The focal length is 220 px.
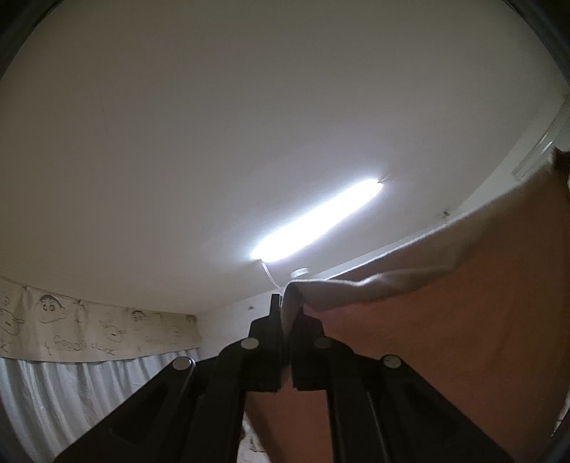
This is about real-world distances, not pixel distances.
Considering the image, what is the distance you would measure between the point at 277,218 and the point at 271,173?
0.635 feet

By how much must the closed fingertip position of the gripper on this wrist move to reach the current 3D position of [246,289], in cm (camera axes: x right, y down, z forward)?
(-21.6, 24.0, 112.7)

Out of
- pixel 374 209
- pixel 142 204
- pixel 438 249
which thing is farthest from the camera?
pixel 374 209

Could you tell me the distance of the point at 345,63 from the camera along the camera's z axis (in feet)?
0.746

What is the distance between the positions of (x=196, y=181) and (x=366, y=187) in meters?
0.466

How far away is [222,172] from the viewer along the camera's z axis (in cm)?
37.4

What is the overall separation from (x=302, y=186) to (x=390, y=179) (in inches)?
12.32

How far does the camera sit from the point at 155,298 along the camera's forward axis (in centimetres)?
89.6

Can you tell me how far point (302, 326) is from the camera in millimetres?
93

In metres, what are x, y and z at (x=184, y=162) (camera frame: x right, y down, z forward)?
(-0.164, -0.134, 0.319)

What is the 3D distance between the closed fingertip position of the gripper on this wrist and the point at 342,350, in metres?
0.062

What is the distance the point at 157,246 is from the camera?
516 mm

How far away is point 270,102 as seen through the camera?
0.270 m

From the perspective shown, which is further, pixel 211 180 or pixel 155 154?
pixel 211 180

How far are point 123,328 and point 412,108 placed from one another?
133.3cm

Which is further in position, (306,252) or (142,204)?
(306,252)

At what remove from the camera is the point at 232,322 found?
145.9 centimetres

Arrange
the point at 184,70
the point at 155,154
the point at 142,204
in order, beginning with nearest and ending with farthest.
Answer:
the point at 184,70, the point at 155,154, the point at 142,204

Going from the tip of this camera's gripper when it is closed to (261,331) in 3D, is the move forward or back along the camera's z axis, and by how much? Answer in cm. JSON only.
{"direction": "back", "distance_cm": 4.2}

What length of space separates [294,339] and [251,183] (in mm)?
391

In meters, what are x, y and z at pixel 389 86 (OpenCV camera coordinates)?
(0.188, -0.276, 0.278)

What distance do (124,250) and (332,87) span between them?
0.597 metres

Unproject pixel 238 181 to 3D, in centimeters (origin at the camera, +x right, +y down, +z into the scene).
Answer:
(-8.8, -12.2, 41.3)

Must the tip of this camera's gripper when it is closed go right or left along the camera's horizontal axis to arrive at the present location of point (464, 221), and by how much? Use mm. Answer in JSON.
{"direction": "right", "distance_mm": 110}

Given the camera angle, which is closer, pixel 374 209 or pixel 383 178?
pixel 383 178

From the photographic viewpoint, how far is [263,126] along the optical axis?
0.309 meters

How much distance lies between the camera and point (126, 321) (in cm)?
82.6
